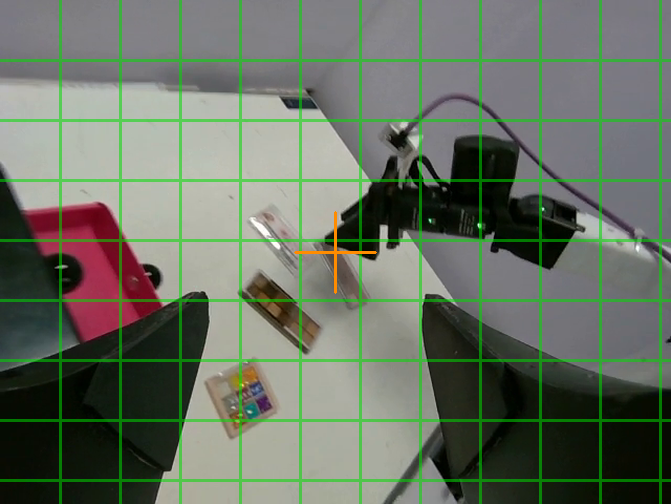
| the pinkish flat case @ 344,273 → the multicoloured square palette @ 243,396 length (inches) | 11.6 |
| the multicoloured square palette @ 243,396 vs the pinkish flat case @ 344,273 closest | multicoloured square palette |
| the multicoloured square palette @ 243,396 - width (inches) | 2.8 |
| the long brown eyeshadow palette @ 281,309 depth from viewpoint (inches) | 23.1 |
